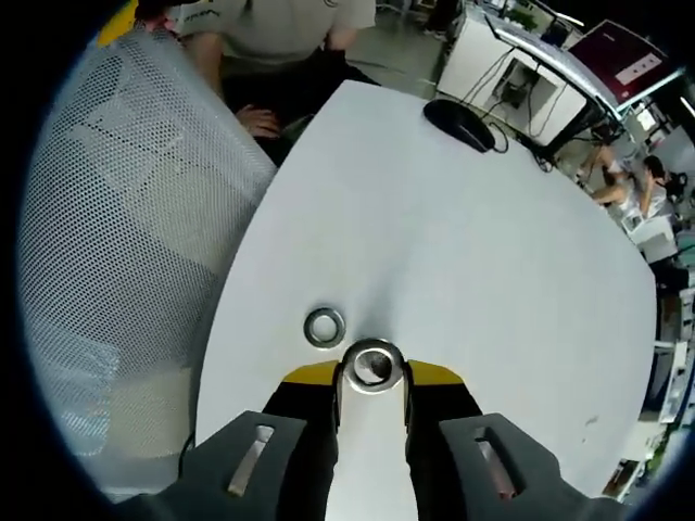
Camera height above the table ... 203mm
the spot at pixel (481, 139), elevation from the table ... 19mm
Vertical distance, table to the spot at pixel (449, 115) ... 26mm
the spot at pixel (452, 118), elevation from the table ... 25mm
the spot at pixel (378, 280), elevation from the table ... 0mm
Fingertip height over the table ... 67mm
